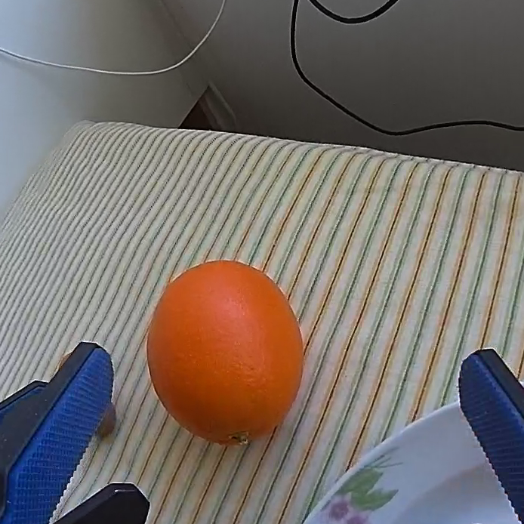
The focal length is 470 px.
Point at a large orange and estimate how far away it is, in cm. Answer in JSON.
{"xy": [223, 345], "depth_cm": 15.9}
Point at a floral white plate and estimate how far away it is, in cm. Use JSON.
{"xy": [386, 522], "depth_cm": 13.5}
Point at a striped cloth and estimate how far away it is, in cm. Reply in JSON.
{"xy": [407, 263], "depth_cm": 21.1}
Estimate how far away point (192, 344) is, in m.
0.161
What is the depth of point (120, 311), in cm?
25.9
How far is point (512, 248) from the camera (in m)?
0.195
